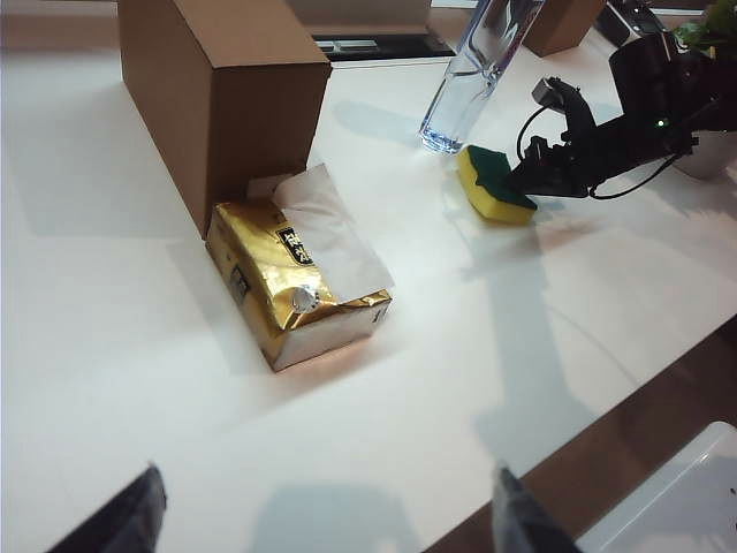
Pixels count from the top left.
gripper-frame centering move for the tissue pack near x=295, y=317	left 5.4 cm; down 13.1 cm
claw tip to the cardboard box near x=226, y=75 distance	32.1 cm
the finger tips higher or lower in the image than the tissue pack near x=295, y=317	lower
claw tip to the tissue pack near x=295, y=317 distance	29.2 cm
